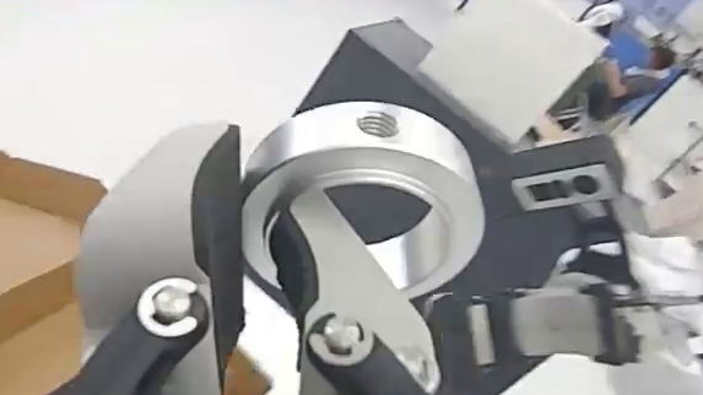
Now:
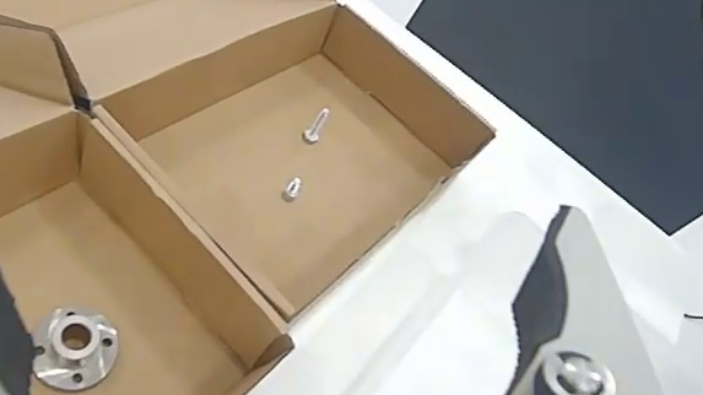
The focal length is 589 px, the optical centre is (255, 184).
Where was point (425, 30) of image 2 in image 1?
hidden
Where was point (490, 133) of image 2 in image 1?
[267, 384]
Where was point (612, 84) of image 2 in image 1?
hidden
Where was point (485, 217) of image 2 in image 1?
out of view
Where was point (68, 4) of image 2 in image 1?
out of view
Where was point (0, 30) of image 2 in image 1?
out of view
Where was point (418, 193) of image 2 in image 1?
out of view
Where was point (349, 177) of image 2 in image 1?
out of view
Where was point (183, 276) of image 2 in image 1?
out of view
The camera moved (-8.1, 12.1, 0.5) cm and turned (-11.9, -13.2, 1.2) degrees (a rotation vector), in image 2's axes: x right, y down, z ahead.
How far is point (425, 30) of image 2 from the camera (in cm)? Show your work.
In image 1: hidden, so can't triangulate
Estimated depth ≈ 137.9 cm
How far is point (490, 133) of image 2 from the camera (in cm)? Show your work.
In image 1: (267, 384)
Lens distortion: small
Corrected for the turn = (267, 384) rotated by (11.9, 13.2, -1.2) degrees = (405, 257)
Shift in y = 257 − 133 = 124 px
Pixels from centre = 257 − 184 = 73 px
Depth = (focal length × move down − pixels from centre × move ahead) ÷ shift = (589 × 12.1 − 73 × 0.5) ÷ 124 = (7126.9 − 36.5) ÷ 124 = 7090.4 ÷ 124 = 57.2 cm
